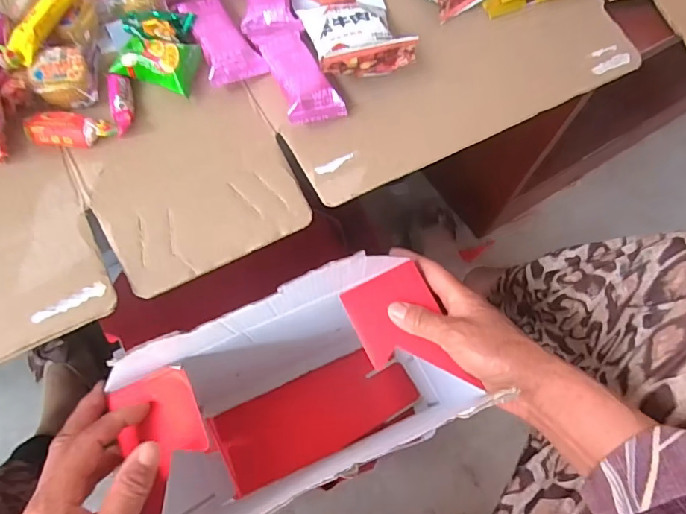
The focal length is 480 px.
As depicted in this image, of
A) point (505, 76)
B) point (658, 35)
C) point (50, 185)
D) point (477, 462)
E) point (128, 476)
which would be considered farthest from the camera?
point (477, 462)

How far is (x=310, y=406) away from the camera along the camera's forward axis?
2.048ft

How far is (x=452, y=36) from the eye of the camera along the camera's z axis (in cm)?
41.1

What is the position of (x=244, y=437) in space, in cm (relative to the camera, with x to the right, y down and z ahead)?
(-12.4, 22.6, 60.2)

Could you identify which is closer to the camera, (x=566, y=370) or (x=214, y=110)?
(x=566, y=370)

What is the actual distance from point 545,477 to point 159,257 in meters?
0.358

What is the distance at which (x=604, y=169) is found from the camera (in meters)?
0.972

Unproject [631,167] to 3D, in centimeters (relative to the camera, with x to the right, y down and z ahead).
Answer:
(58.8, -18.3, 98.2)

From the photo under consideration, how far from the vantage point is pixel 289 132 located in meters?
0.363

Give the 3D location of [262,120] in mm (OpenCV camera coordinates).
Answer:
(-61, -104, 366)

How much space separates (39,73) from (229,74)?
0.131 metres

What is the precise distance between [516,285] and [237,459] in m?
0.397

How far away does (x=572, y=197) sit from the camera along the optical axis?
91.7 cm

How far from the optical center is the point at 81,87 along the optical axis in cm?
34.0

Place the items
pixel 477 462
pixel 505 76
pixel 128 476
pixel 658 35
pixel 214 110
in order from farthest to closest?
pixel 477 462, pixel 658 35, pixel 505 76, pixel 214 110, pixel 128 476

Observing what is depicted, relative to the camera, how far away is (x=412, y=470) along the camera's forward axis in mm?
702

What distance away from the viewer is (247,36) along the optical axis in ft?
1.232

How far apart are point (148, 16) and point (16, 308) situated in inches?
9.07

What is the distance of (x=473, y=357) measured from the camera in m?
0.336

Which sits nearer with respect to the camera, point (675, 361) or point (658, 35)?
point (675, 361)

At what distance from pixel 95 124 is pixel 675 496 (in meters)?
0.427

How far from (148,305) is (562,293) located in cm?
50.4

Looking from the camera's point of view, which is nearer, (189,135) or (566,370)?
(566,370)
